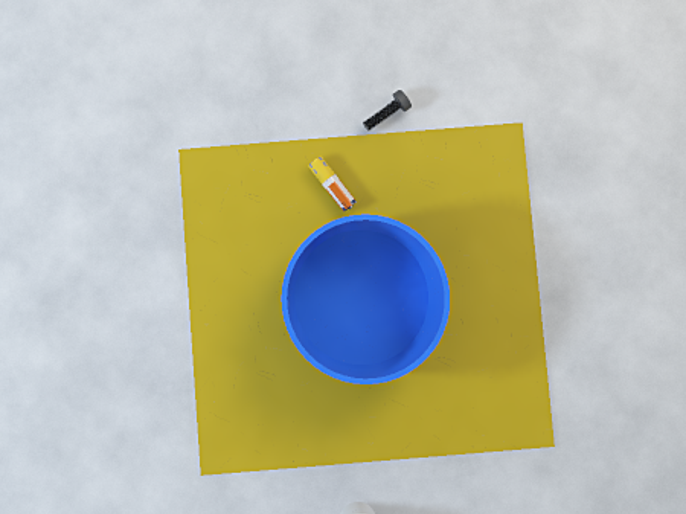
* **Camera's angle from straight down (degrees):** 2
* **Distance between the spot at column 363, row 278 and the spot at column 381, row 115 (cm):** 14.0
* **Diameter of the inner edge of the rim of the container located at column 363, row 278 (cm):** 12.5
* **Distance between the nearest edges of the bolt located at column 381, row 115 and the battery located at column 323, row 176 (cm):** 4.5
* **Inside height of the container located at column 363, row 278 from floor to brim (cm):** 6.4
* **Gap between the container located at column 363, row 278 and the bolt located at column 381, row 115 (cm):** 7.9
